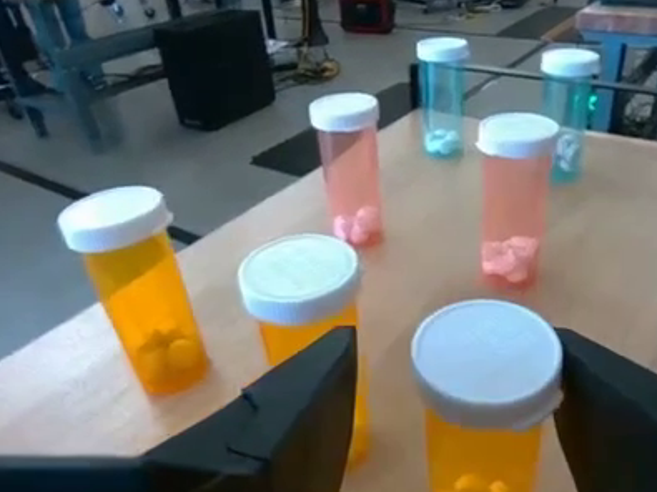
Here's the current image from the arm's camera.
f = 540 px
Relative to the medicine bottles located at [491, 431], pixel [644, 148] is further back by 0.198 m.
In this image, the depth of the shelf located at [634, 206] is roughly 0.234 m.
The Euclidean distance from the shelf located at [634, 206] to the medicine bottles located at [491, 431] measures 0.195 m.
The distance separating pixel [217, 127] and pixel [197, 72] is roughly 0.321 m.
